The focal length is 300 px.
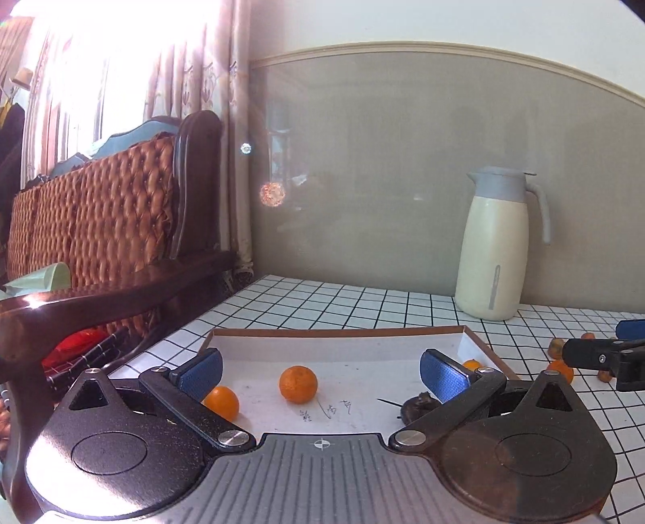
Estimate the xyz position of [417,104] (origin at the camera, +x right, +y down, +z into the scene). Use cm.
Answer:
(20.2, -37.3, 54.7)

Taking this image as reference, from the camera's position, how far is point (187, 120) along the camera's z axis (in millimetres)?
552

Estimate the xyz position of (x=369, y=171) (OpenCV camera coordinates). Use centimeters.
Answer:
(10.2, -23.2, 62.2)

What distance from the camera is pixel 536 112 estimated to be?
45.7cm

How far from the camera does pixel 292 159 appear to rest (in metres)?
0.668

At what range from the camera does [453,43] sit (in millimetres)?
470

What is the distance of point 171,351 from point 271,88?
63.1cm

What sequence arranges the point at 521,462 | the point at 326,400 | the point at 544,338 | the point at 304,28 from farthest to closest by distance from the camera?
the point at 304,28 → the point at 544,338 → the point at 326,400 → the point at 521,462

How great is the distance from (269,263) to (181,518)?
0.736 meters

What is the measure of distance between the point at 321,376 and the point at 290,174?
0.499m

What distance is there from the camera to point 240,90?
607mm

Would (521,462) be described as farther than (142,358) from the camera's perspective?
No

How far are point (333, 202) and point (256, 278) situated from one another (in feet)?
0.937

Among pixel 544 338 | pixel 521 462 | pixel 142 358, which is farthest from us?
pixel 544 338

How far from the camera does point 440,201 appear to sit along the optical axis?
59.1 cm

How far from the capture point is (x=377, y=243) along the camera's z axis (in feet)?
2.160

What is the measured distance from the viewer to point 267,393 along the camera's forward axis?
1.009ft

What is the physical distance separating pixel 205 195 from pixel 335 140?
319mm

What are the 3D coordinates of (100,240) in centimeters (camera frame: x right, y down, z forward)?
(-58.6, -10.1, 63.4)

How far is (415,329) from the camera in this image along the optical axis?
0.370m

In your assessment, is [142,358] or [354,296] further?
[354,296]

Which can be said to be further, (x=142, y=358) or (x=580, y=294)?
(x=580, y=294)

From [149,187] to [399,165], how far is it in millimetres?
556
